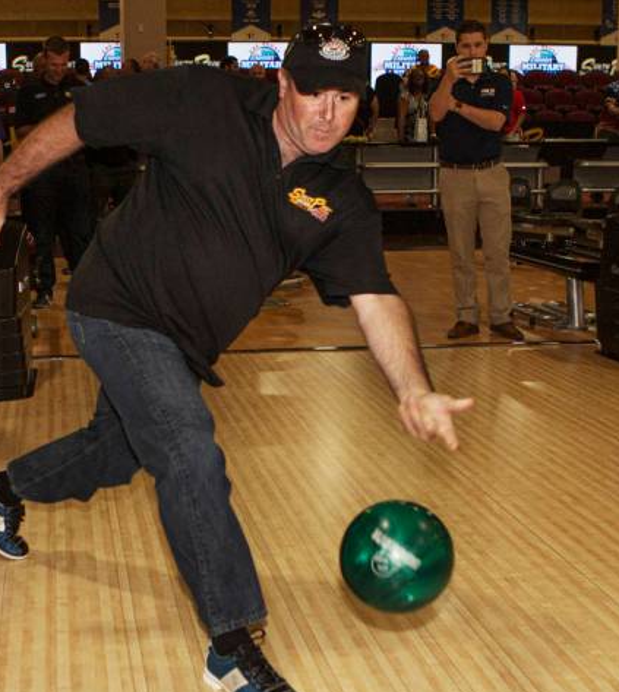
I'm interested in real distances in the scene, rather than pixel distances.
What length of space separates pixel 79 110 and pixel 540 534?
1984mm

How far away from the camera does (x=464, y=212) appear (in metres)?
6.85

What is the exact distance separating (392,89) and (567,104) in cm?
232

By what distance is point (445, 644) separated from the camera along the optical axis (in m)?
3.09

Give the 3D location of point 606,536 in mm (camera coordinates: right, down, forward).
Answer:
(900, 576, 3866)

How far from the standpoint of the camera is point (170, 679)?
9.50 feet

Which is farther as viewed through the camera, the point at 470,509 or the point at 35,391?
the point at 35,391

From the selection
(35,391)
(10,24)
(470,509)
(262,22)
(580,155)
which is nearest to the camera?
(470,509)

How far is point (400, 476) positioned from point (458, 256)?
106 inches

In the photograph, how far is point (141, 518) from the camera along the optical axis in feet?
13.2

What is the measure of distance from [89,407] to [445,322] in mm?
2798

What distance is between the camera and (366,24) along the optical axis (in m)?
31.6

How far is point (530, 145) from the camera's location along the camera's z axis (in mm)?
12920

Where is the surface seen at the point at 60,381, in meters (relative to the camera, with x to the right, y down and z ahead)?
(-1.17, 0.16, 6.07)

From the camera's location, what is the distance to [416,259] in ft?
35.9

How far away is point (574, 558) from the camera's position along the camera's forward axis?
3.67 m

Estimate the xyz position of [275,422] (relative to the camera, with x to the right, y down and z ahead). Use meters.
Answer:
(-0.14, 0.31, 5.30)

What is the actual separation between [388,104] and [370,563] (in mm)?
12722

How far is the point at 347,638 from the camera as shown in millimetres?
3126

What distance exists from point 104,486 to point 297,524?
0.85 meters

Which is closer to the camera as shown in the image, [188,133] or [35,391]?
[188,133]

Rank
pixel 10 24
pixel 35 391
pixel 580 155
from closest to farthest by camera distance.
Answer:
pixel 35 391 < pixel 580 155 < pixel 10 24

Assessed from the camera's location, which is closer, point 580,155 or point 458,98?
point 458,98
